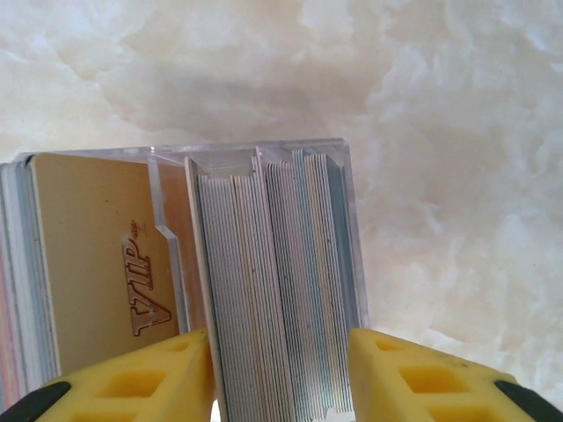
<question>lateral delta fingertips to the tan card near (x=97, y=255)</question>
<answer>4.6 cm left</answer>
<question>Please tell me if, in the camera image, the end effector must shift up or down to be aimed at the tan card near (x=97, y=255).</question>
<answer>up</answer>
